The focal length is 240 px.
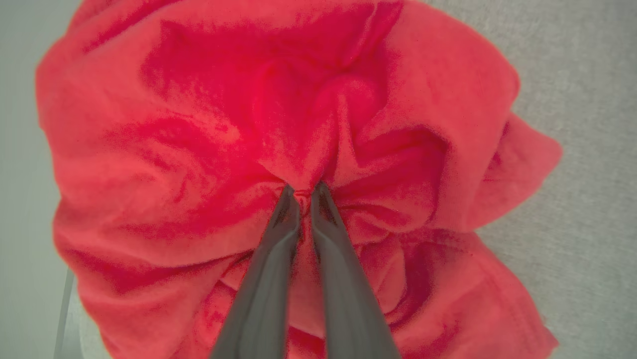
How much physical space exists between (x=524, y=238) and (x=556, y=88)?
78 millimetres

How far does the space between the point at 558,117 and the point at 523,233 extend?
62 mm

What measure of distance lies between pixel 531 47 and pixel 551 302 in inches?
5.37

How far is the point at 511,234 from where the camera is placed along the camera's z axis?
0.124 meters

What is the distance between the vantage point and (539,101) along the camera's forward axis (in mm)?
118

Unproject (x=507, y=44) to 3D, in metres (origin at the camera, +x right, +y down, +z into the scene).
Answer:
(0.096, -0.064, 0.118)

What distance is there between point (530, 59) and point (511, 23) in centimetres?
2.1

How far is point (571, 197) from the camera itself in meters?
0.120

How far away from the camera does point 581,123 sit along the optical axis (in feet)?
0.383

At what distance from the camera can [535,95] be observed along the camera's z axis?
11.8 centimetres

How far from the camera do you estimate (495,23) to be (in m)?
0.118

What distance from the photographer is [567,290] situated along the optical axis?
0.124 meters

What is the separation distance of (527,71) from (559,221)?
79mm

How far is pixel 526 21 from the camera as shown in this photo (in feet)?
0.382

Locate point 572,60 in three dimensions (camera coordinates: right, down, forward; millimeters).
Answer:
(129, -56, 115)

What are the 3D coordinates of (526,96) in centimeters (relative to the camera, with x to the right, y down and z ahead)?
(10.5, -3.7, 11.8)

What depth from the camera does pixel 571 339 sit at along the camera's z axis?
12.7 cm
